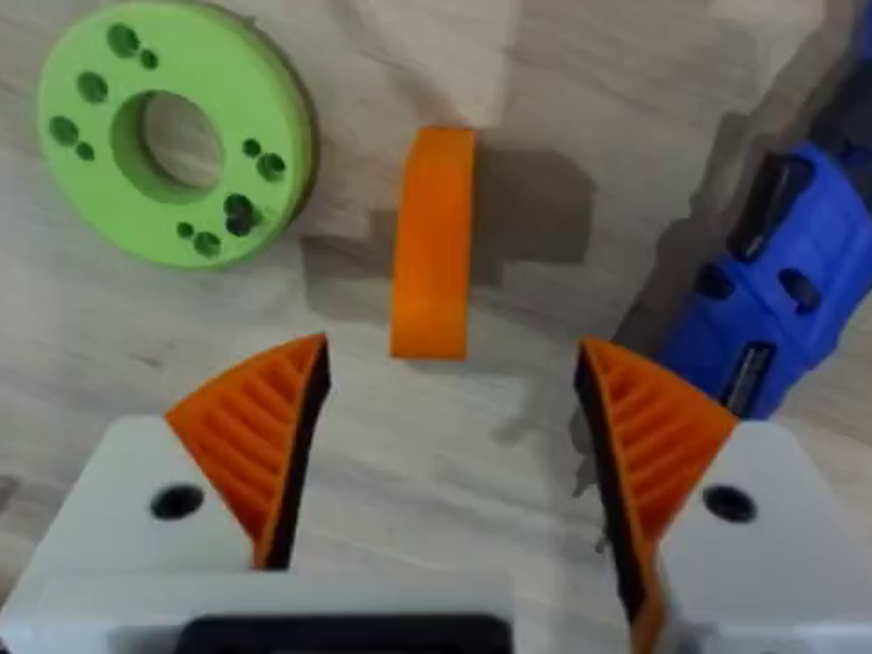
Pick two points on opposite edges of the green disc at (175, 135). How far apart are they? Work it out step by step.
Physical size ≈ 9.0 cm
Opposite edges: (40, 135), (311, 135)
Size in pixels = 311 - 40 = 271 px
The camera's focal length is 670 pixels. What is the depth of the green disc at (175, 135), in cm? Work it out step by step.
Distance from the camera = focal length * physical size / size in pixels = 670 * 9.0 / 271 = 22.3 cm
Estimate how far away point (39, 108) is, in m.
0.217
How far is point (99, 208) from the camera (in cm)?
23.3
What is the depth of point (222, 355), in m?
0.284
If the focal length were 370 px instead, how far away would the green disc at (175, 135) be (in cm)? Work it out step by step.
Distance from the camera = focal length * physical size / size in pixels = 370 * 9.0 / 271 = 12.3 cm
